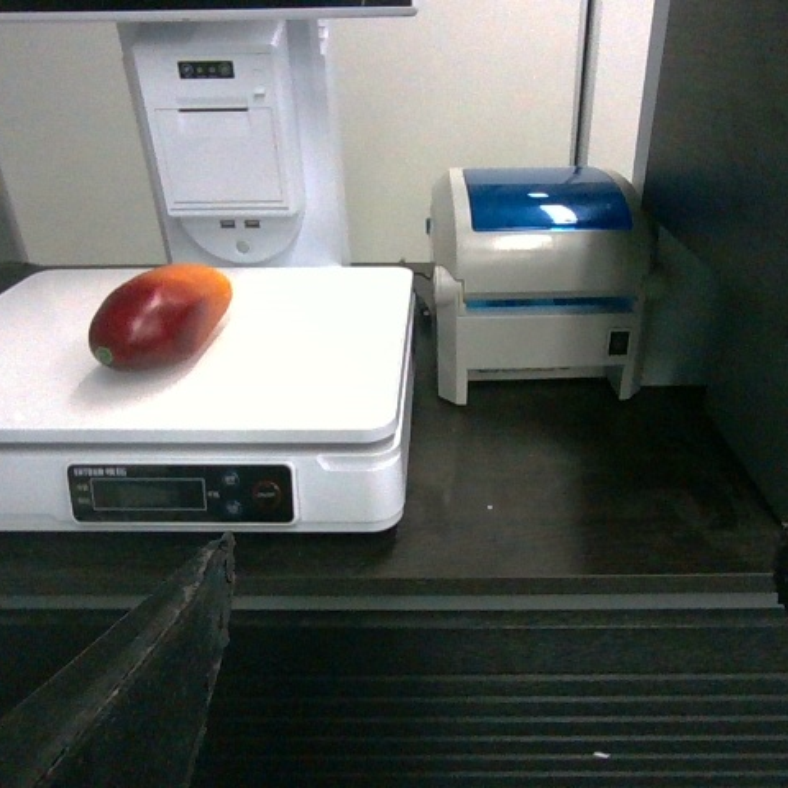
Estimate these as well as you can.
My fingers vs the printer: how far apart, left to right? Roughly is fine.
6 centimeters right.
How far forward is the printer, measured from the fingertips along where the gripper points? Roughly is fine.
41 centimeters.
